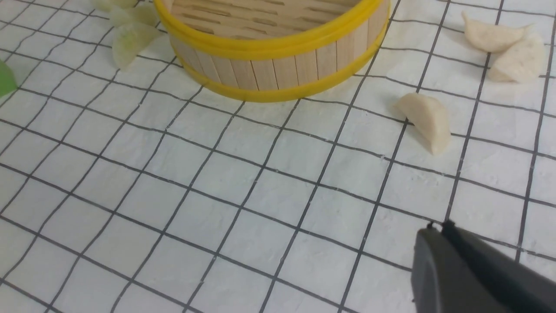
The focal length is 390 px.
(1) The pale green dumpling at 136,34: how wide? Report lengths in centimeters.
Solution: 5.0 centimeters.
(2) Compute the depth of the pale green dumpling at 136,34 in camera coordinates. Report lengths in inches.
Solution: 16.7 inches.
